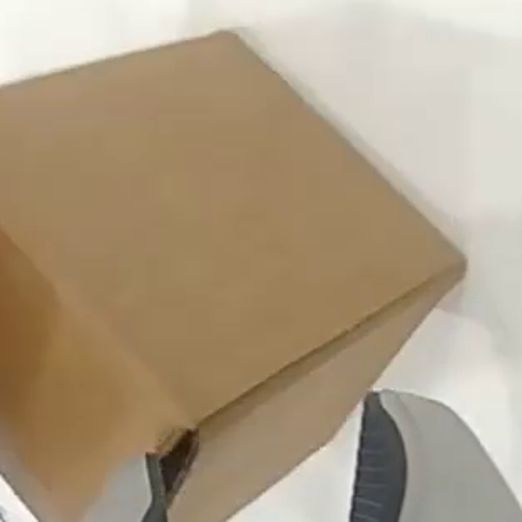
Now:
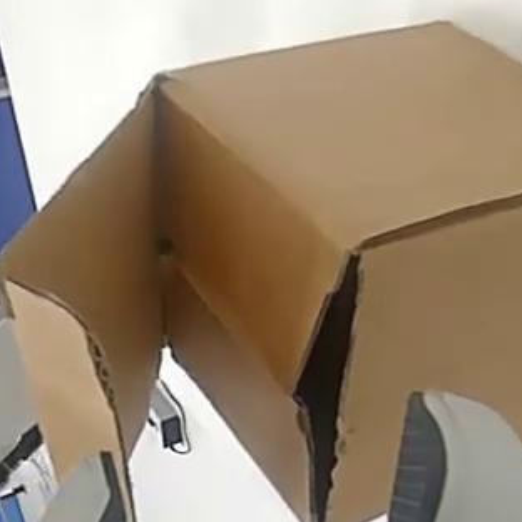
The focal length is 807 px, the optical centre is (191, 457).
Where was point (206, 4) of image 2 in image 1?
out of view
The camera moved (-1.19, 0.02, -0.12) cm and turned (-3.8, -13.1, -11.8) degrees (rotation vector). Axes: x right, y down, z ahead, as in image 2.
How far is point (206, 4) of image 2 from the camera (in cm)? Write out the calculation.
Match in image 1: out of view, so can't triangulate
Depth by eye ≈ 29.8 cm
